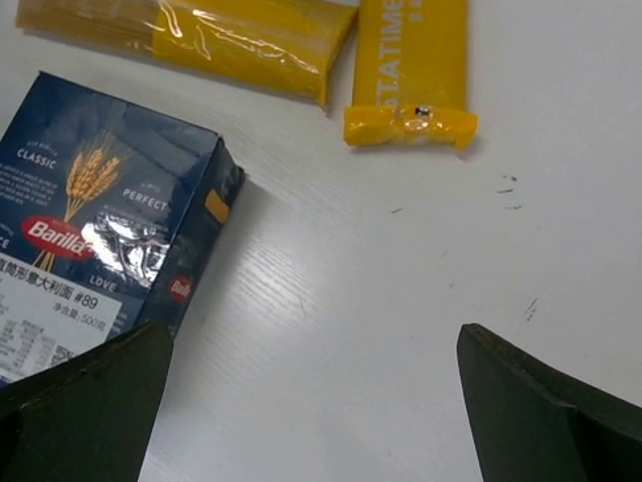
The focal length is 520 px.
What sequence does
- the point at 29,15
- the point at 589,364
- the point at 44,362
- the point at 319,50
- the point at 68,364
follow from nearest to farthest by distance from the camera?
the point at 68,364, the point at 44,362, the point at 589,364, the point at 319,50, the point at 29,15

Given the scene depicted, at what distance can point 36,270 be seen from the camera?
0.32 m

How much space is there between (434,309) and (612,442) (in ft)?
0.98

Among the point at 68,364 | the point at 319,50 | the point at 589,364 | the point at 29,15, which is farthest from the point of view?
the point at 29,15

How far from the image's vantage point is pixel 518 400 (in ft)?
0.33

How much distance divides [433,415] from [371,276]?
4.12 inches

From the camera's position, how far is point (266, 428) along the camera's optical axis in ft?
1.16

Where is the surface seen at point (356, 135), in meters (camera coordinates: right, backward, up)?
(0.026, -0.379, 0.075)

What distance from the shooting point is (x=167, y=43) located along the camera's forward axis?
1.343ft

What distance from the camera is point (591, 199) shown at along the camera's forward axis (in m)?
0.37

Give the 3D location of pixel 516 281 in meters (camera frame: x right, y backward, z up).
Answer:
(0.138, -0.363, -0.029)

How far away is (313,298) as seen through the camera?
0.37 m

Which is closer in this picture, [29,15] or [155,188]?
[155,188]

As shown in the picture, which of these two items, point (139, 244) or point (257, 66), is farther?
point (257, 66)

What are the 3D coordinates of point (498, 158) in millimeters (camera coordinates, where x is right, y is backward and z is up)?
(132, -385, 61)

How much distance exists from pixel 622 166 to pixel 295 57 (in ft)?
0.83

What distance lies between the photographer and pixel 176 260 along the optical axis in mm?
325

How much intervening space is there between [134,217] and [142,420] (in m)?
0.21

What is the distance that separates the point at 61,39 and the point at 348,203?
0.28m

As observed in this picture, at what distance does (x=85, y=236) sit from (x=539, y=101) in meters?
0.33

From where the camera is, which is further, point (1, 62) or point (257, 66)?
point (1, 62)

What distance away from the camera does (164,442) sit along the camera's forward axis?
14.00 inches

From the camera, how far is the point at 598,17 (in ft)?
1.33
